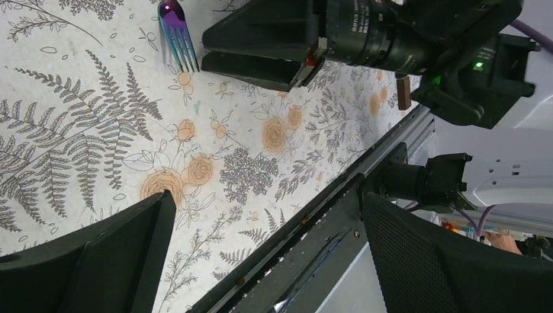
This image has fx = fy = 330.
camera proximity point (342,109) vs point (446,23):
Point (446,23)
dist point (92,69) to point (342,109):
34.3 cm
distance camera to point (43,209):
20.7 cm
